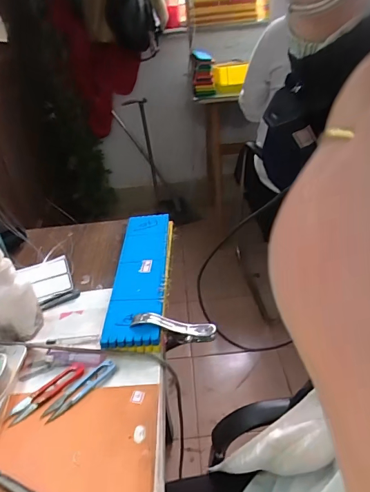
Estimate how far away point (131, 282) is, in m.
0.646
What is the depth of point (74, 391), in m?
0.473
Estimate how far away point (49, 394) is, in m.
0.476
